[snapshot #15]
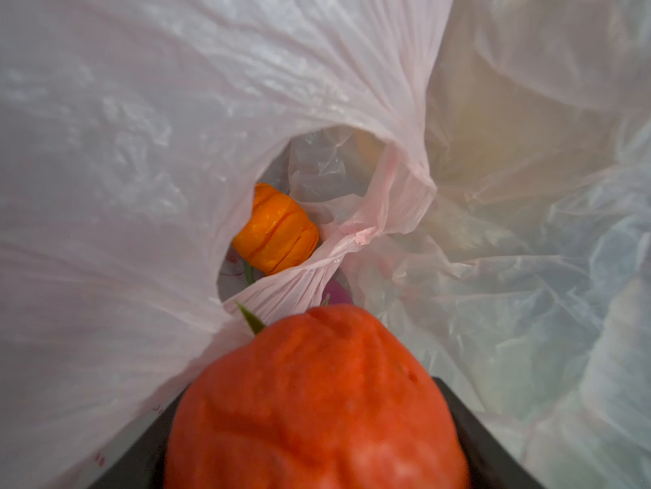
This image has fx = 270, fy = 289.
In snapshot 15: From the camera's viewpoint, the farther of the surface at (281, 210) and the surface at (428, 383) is the surface at (281, 210).
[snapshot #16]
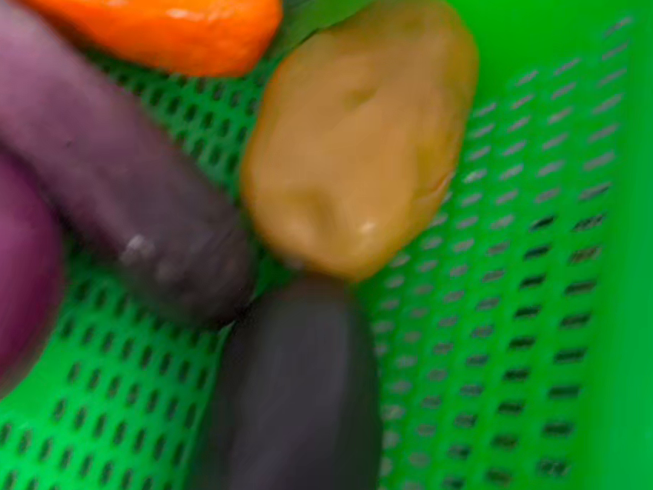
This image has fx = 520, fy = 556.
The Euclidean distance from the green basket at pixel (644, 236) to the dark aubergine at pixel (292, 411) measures 8 centimeters.
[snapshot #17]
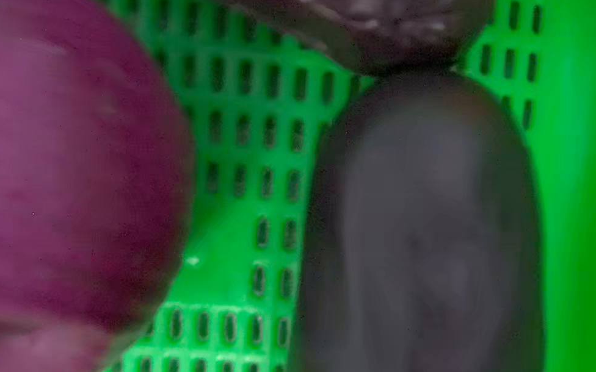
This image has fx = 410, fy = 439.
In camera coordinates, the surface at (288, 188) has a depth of 11 centimeters.
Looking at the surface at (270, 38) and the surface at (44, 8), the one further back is the surface at (270, 38).
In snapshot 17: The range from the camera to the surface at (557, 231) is 10 centimeters.
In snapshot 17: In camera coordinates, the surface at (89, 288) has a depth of 7 centimeters.
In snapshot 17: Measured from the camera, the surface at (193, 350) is 12 centimeters away.
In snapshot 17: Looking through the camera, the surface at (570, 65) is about 10 centimeters away.
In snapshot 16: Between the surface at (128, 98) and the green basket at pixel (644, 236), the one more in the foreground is the green basket at pixel (644, 236).
